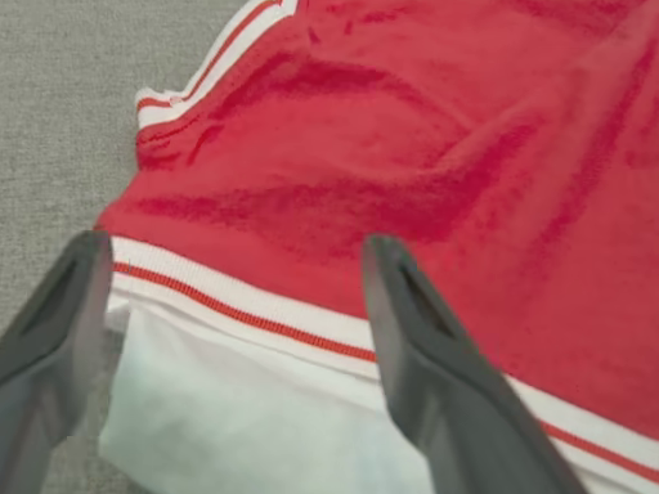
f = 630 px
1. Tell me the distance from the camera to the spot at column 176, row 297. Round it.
16 centimeters
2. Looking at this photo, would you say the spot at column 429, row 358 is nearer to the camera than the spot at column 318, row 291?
yes
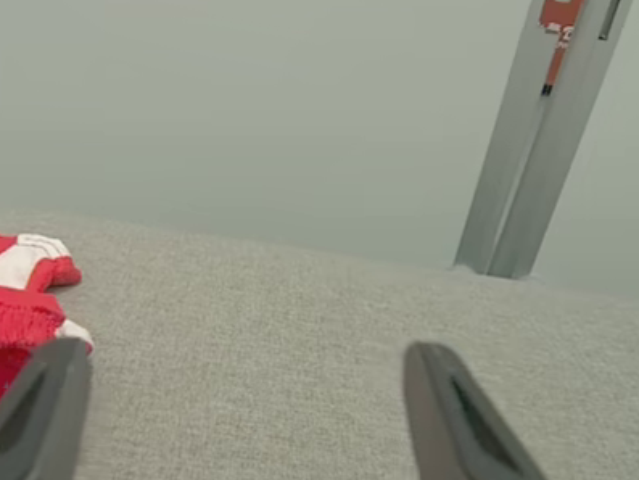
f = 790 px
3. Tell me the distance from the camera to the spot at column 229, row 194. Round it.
76 centimeters
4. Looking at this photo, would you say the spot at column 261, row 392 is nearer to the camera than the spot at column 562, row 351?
yes
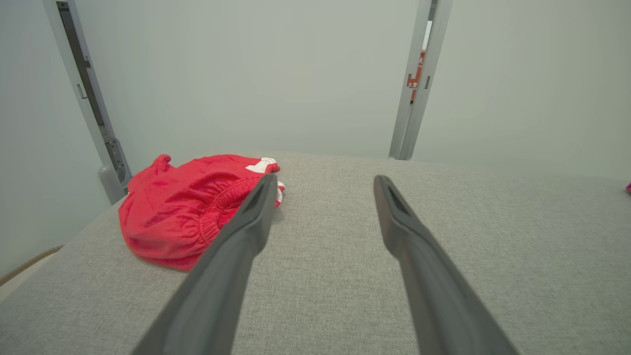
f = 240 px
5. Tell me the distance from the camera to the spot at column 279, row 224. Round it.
30 centimeters
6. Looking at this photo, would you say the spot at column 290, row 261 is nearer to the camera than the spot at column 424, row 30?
yes
